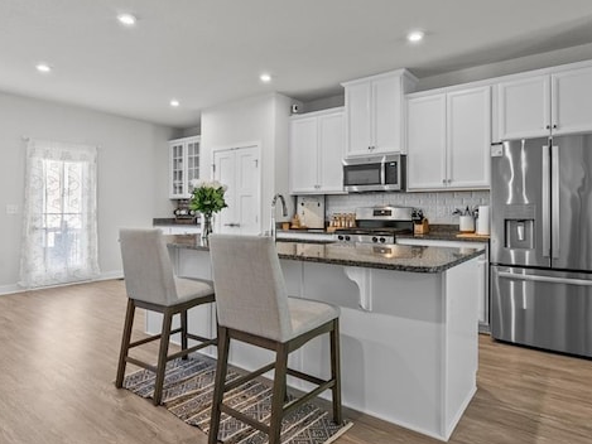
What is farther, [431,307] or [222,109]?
[222,109]

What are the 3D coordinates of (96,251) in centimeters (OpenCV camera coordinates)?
(-314, 47, 648)

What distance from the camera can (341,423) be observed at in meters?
2.14

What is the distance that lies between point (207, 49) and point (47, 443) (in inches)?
132

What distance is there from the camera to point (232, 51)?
12.9 ft

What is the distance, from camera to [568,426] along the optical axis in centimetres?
213

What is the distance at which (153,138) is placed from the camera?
7.39m

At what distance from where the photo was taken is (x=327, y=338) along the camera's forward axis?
94.3 inches

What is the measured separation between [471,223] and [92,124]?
577cm

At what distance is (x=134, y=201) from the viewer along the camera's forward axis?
711cm

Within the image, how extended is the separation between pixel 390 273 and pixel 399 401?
0.69 metres

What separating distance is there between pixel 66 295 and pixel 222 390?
437cm

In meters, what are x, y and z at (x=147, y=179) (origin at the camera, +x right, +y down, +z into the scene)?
(-2.66, -0.76, 7.29)

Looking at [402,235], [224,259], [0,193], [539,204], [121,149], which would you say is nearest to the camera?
[224,259]

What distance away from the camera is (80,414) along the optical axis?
232cm

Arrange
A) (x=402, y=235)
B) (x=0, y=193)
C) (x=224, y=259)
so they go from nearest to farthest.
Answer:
(x=224, y=259), (x=402, y=235), (x=0, y=193)

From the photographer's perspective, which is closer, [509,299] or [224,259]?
[224,259]

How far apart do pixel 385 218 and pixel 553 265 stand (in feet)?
5.88

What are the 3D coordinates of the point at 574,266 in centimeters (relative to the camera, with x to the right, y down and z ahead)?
(222, 36, 314)

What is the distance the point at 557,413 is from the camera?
2.27 meters

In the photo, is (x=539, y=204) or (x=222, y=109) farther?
(x=222, y=109)

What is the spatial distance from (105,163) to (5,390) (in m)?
4.69

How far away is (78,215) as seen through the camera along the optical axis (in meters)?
6.30
